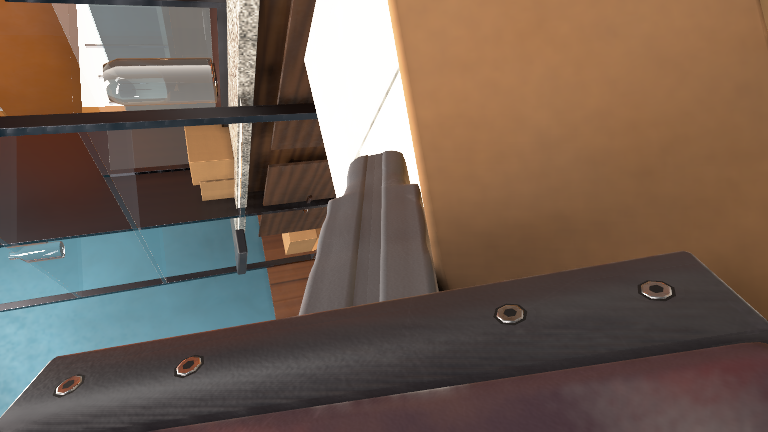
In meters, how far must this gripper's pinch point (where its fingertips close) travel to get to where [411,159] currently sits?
0.361

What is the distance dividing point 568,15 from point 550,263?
0.055 meters

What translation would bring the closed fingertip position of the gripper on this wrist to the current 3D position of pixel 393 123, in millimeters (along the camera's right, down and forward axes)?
(13, -102, 391)

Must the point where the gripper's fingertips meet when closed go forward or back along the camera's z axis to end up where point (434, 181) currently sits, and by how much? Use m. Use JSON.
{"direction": "back", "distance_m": 0.082}

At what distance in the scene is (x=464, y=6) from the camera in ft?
0.345

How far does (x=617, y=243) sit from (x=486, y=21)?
0.187 ft

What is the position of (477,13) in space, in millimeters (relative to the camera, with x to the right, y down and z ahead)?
(21, -46, 105)

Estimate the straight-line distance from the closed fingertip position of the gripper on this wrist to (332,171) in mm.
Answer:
767

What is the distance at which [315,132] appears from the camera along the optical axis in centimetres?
178.0

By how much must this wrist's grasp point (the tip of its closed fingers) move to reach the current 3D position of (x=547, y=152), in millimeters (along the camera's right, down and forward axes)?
(37, 0, -84)

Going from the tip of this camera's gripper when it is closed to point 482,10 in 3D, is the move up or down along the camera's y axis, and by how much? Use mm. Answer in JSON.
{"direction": "up", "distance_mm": 33}

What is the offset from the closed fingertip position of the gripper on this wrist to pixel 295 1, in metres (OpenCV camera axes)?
(-0.222, -0.525, 0.972)

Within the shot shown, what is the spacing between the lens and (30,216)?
2.003m

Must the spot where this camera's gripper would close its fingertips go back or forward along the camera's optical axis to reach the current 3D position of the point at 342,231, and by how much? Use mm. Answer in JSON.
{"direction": "back", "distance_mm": 60}

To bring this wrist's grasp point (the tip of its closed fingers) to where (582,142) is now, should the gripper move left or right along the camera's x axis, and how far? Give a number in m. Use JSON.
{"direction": "right", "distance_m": 0.044}

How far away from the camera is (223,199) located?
2.280 meters

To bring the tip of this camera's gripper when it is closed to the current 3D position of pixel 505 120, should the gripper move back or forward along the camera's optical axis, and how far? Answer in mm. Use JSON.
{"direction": "back", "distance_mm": 82}

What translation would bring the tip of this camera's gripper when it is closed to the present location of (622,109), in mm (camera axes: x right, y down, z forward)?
(53, -9, -85)

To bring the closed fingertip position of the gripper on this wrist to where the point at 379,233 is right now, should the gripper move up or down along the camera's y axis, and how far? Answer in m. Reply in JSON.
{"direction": "down", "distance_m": 0.019}

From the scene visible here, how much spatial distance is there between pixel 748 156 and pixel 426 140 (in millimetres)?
68
